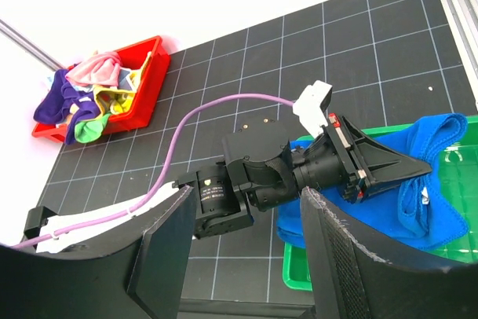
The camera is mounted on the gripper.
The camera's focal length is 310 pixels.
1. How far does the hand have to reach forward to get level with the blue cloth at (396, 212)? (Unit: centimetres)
10.1 cm.
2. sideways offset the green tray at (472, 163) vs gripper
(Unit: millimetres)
328 mm right.
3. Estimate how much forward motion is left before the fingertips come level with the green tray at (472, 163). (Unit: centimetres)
20.2 cm.
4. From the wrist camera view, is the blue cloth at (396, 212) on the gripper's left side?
No.
